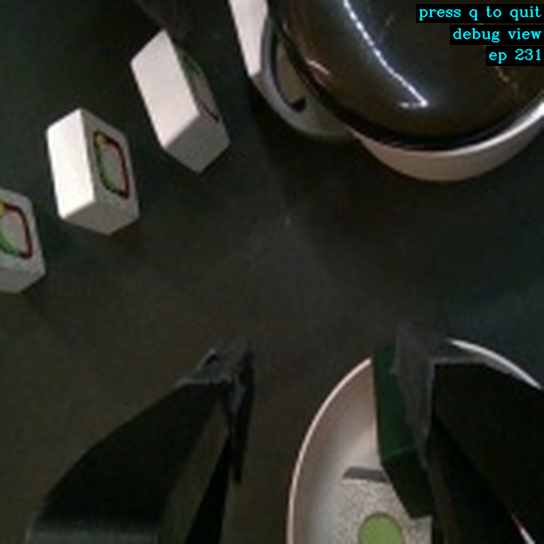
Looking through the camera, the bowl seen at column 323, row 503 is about 20 cm away.
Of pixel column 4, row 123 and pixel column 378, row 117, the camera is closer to pixel column 378, row 117.
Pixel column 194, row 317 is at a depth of 25 cm.
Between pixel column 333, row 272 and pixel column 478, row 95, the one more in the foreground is pixel column 478, row 95.
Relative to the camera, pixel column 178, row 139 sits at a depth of 23 cm.
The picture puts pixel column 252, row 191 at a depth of 25 cm.
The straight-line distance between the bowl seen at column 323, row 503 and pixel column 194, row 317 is 9 cm.
